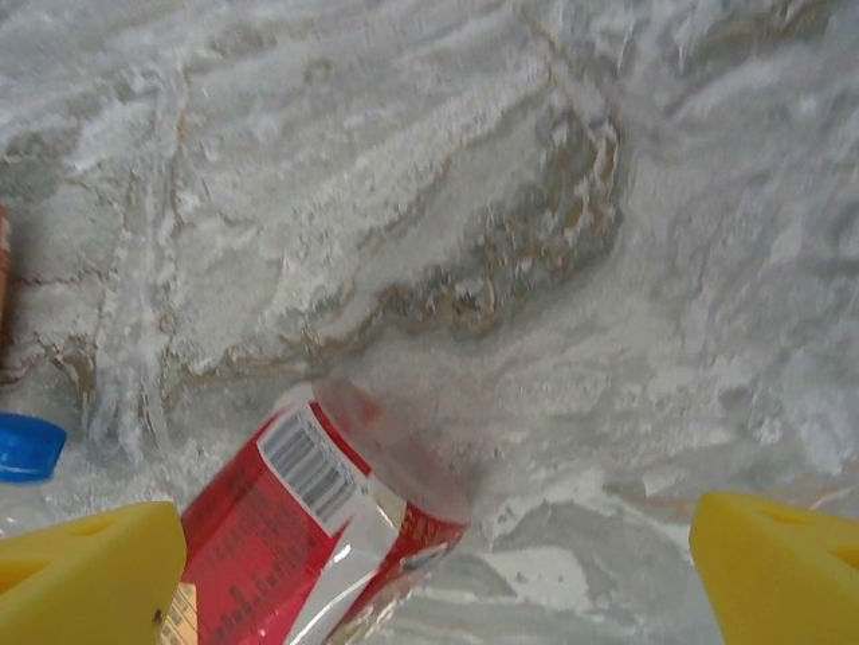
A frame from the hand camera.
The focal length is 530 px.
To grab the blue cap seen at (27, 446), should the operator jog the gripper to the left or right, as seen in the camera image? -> left
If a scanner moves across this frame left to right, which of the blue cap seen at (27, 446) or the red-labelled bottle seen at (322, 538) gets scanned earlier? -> the blue cap
